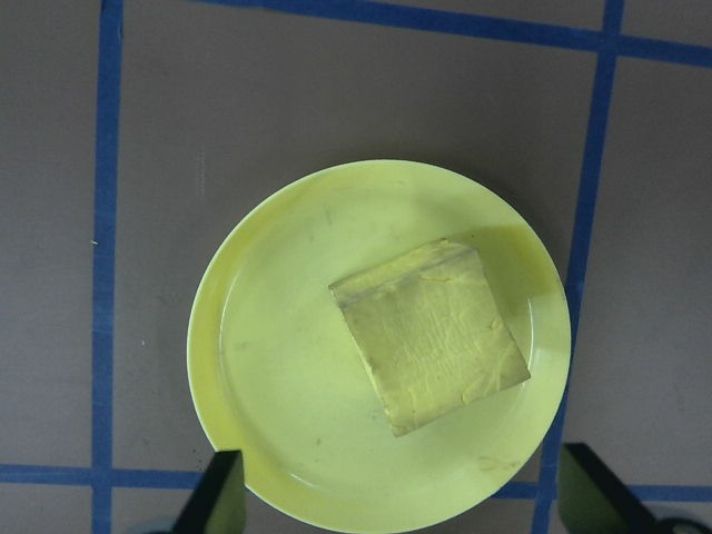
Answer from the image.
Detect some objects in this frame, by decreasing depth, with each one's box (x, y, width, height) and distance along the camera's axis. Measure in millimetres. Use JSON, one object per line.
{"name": "yellow plate", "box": [188, 160, 383, 373], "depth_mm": 259}
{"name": "yellow square block", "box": [329, 239, 201, 197], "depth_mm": 205}

